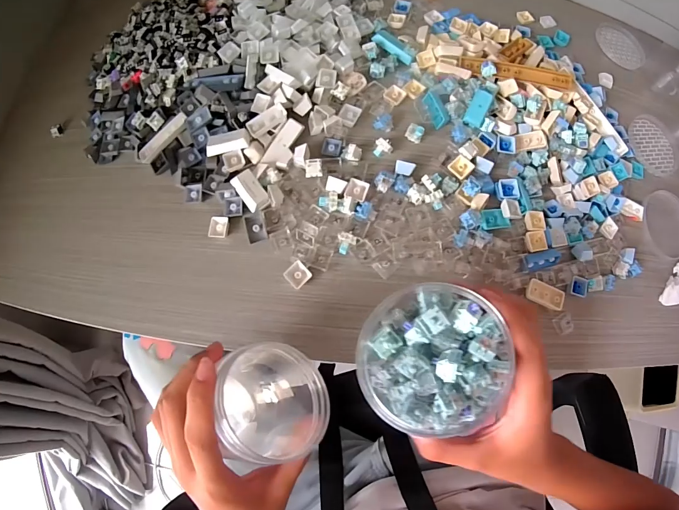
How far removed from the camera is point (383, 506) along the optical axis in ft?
1.206

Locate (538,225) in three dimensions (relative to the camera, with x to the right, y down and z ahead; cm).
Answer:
(17.6, -2.9, 31.2)

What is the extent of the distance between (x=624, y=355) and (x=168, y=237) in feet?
1.534

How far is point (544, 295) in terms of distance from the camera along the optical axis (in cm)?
30.0

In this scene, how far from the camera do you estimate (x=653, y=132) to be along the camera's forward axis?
1.133 ft

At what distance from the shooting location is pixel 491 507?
1.183 feet

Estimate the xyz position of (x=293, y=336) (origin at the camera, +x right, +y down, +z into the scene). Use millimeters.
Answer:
(-39, 66, 311)

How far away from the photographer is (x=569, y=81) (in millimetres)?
310

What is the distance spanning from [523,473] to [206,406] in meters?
0.214

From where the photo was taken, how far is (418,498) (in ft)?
1.182

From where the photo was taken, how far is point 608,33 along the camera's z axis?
37.8 centimetres

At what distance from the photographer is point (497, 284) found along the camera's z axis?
314 mm

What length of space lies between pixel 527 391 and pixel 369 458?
0.302 m

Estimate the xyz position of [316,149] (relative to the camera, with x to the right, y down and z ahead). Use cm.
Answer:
(-2.3, -9.7, 34.9)

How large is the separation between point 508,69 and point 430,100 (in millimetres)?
89

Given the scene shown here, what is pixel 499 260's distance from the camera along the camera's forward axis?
1.041ft
